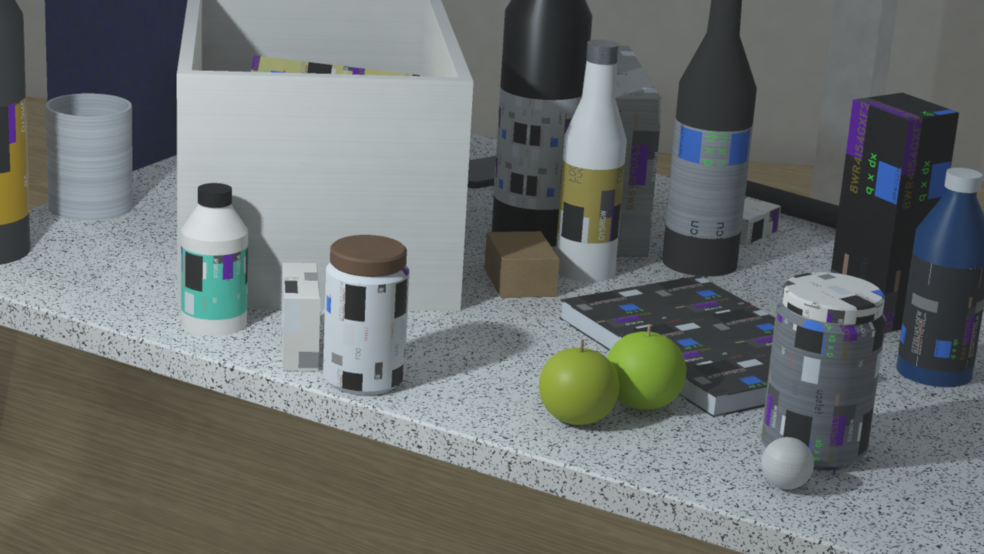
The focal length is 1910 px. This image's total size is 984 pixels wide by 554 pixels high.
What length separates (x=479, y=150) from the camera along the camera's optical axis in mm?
2252

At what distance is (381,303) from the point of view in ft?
5.105

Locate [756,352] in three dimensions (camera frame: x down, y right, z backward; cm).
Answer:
(6.6, 23.2, -167.5)

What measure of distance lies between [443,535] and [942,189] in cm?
128.9

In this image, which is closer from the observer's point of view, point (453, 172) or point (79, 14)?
point (453, 172)

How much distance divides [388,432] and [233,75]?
35.1cm

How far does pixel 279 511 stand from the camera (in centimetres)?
290.0

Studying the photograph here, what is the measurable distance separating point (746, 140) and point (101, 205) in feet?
2.146

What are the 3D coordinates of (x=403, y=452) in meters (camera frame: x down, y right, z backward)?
(0.286, -0.145, -3.110)

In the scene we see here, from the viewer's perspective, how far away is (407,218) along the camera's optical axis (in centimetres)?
173.7

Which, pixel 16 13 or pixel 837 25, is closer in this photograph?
pixel 16 13

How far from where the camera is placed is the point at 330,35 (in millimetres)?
2043

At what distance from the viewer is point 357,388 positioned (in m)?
1.580

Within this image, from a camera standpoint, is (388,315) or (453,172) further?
(453,172)

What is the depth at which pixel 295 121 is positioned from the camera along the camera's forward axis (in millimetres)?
1692

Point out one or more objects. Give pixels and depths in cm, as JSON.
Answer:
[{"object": "book", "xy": [702, 332], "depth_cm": 170.9}, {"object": "bottle", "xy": [945, 288], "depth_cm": 164.2}]

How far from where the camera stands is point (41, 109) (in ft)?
15.758

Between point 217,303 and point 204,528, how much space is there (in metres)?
1.224
